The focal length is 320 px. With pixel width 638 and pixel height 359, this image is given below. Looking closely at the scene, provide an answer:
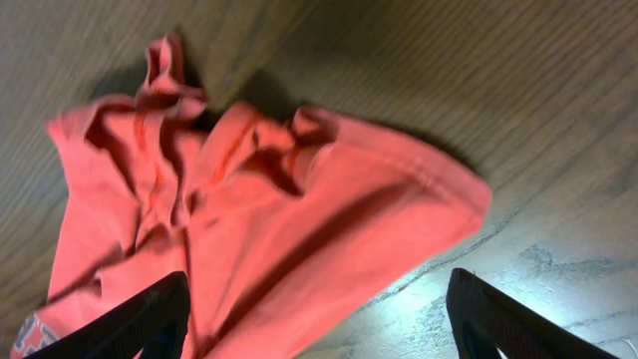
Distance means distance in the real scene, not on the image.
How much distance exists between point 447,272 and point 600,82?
12.4cm

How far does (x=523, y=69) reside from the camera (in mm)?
162

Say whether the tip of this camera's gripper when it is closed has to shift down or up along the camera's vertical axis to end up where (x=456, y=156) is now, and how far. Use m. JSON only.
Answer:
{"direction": "up", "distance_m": 0.047}

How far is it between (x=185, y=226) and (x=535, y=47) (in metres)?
0.242

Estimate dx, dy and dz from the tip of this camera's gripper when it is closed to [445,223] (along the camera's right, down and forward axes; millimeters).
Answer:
(73, -9, 88)

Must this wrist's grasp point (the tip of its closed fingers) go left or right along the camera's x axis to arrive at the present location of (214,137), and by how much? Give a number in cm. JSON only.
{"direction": "left", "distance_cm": 6.3}

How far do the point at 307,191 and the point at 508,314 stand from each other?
0.483 feet

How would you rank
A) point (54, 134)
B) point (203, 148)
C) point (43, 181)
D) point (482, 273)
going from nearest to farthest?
point (482, 273) < point (203, 148) < point (54, 134) < point (43, 181)

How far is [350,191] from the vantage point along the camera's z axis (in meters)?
0.200

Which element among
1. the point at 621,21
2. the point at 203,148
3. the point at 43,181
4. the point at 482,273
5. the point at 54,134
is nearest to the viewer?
the point at 621,21

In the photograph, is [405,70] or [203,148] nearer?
[405,70]

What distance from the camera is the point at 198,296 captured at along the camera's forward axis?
0.814 feet

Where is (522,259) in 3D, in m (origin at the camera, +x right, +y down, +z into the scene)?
(0.115, 0.046, 0.179)

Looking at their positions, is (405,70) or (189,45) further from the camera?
(189,45)

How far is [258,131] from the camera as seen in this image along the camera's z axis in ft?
0.663

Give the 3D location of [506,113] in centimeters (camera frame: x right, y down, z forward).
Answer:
(10.0, -3.4, 16.8)

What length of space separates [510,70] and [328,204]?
124 millimetres

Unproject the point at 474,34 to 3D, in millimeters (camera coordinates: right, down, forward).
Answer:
(82, -74, 166)

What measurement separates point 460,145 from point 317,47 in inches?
3.90

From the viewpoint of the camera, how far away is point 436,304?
7.80 inches

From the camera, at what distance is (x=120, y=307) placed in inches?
2.76

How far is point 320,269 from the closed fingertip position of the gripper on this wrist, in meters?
0.115

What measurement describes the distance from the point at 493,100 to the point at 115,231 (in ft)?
0.921

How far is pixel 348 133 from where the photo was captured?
7.60 inches

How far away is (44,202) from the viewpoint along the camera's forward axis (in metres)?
0.288

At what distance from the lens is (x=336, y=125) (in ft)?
0.638

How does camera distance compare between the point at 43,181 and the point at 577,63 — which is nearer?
the point at 577,63
